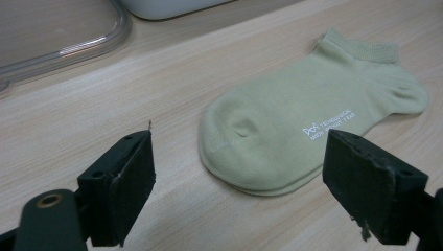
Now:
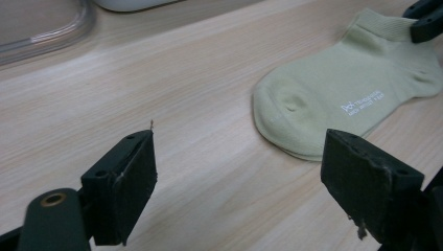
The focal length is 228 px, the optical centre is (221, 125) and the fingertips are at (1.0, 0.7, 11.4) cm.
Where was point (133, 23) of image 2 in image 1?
[165, 30]
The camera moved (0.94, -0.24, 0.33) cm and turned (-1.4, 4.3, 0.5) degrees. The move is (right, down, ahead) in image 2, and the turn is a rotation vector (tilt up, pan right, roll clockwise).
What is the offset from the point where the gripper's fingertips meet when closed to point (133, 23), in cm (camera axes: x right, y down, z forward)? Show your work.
Same point in image 1: (165, 30)
Lens distortion: small
Without the rotation = (165, 30) rotated by (1.4, -4.3, -0.5) degrees = (145, 22)
Disparity in x = 145 - 133 = 12 px
Pixels from centre = 145 - 221 = -76 px
Depth = (focal length * move right - pixels from centre * move ahead) / disparity = (228 * 0.94 - (-76) * 0.33) / 12 = (214.32 - (-25.08)) / 12 = 239.4 / 12 = 19.9 cm
Right of the camera ≈ -7.8 cm
Down from the camera ≈ -9.0 cm
Offset = (right, down, depth) - fingertips = (-7.8, -9.0, 19.9) - (1.0, 0.7, 11.4) = (-8.8, -9.7, 8.5) cm
Between the fingers? no
